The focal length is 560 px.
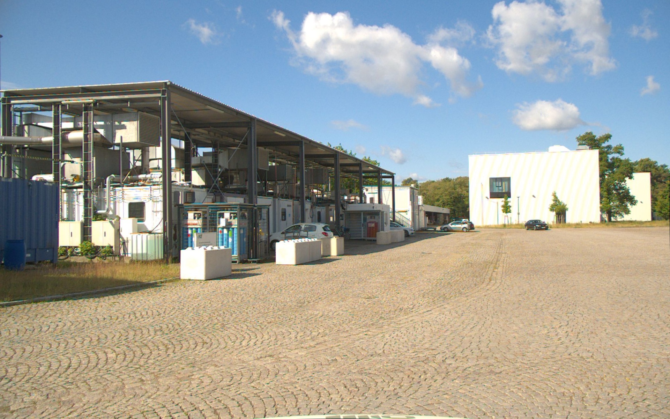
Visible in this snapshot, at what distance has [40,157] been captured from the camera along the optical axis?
25728mm

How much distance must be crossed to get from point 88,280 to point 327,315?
7321 mm

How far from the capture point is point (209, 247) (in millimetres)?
17068

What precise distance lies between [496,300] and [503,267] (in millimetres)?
9161

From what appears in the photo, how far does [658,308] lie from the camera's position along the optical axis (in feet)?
30.5

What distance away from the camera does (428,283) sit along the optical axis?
1498 cm

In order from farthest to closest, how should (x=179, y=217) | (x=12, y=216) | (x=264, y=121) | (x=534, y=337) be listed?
(x=264, y=121) → (x=179, y=217) → (x=12, y=216) → (x=534, y=337)

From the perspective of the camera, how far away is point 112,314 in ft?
33.3

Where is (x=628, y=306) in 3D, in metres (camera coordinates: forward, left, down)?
(9.58, -4.91, 1.62)

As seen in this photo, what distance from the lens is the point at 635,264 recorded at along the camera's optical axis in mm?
18804

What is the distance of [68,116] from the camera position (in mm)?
28320

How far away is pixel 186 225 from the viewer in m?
22.8

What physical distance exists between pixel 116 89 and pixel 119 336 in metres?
17.8

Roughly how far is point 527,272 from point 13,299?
1349cm

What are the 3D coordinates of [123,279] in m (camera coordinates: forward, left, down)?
(14.86, 5.73, 1.85)

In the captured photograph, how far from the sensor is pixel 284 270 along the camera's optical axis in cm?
1892

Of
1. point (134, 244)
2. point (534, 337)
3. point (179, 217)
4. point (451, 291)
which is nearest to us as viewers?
point (534, 337)

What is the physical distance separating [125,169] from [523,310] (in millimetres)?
21628

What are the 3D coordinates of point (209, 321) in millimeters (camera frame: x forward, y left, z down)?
(9489, 2203, 1849)

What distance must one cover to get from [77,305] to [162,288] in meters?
2.78

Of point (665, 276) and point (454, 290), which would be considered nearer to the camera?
point (454, 290)

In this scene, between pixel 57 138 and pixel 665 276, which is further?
pixel 57 138

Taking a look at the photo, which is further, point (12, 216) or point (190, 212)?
point (190, 212)
